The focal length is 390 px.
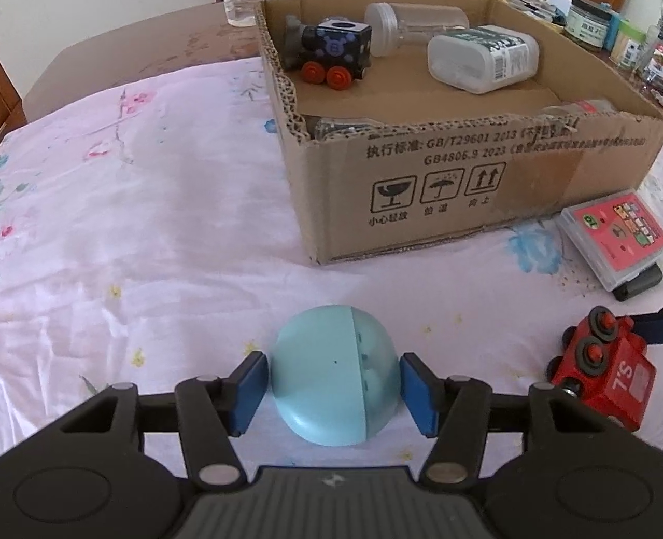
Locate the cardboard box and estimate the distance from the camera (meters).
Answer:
[466,179], 0.167 meters

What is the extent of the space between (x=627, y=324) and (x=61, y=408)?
27.1cm

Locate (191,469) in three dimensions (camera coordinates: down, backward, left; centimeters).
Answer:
(3.7, -6.1, 2.6)

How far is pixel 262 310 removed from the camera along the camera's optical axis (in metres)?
0.178

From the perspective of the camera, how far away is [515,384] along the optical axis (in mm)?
156

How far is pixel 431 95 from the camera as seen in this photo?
0.268 metres

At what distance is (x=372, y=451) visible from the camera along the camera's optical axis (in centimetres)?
14.1

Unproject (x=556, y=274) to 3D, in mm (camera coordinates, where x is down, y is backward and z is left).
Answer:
(3, -192, -127)

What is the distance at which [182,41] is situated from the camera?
15.50 inches

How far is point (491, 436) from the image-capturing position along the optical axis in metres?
0.143

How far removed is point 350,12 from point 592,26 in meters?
0.425

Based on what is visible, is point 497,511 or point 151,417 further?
point 151,417

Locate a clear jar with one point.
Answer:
(416, 25)

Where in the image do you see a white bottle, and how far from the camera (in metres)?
(482, 57), 0.237 metres

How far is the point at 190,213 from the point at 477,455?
0.195 meters

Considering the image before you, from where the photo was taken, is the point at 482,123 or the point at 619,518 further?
the point at 482,123

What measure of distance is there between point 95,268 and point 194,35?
369 millimetres

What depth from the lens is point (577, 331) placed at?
6.00 inches

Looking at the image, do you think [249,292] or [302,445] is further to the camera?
[249,292]

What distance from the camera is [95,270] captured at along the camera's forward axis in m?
0.188

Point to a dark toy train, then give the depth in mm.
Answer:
(332,50), 248 mm
